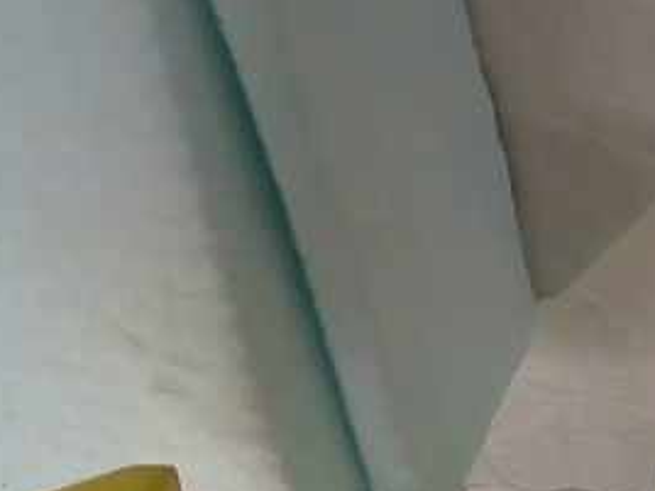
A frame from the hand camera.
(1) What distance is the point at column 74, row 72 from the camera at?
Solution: 9.4 cm
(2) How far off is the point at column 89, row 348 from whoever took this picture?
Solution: 12.0 cm
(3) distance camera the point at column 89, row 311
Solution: 11.6 cm
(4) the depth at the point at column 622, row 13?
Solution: 10.7 cm
